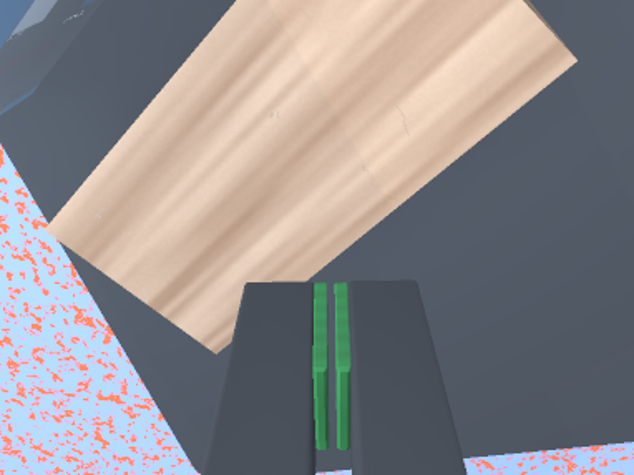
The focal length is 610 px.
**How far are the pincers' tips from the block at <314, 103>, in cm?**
4.8cm

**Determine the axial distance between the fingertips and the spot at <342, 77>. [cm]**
4.6cm

